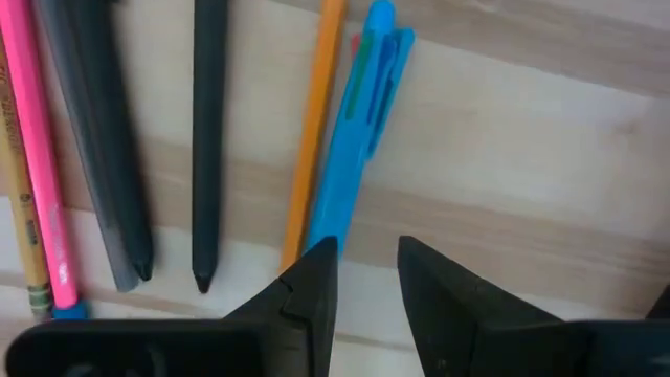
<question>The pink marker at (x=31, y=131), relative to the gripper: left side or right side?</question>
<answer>left</answer>
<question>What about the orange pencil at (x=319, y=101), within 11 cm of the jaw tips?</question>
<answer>yes</answer>
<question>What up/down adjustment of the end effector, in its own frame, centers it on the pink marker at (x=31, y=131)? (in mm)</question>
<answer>34 up</answer>
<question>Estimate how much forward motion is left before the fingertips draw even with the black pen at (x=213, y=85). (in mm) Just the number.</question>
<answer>24</answer>
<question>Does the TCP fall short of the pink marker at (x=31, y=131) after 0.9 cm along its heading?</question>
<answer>yes</answer>
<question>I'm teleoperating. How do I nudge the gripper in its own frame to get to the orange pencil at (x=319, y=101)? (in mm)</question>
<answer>16 to the left, 44 up and 24 forward</answer>
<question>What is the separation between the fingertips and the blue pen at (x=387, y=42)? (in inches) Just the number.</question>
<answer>2.6</answer>
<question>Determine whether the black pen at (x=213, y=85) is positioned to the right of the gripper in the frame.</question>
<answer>no</answer>
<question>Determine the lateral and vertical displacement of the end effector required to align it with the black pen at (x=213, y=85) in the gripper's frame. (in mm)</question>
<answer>52 to the left and 49 up</answer>
